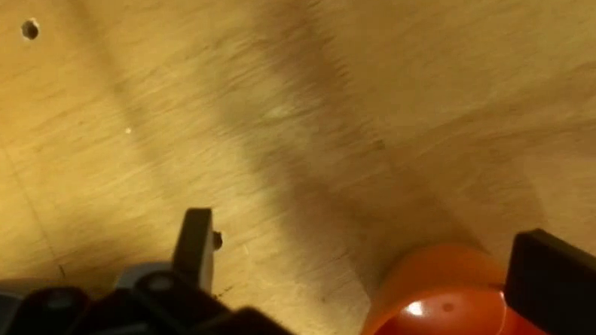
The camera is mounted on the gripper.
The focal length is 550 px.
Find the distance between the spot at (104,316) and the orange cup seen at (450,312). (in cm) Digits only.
16.9
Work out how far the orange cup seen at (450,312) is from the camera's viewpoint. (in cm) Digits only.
23.8
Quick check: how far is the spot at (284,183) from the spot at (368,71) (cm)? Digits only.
6.0
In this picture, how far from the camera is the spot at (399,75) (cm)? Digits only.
23.4
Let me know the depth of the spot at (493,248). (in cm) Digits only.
23.8
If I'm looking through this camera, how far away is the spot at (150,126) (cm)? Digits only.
25.2
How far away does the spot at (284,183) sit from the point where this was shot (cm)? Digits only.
24.7
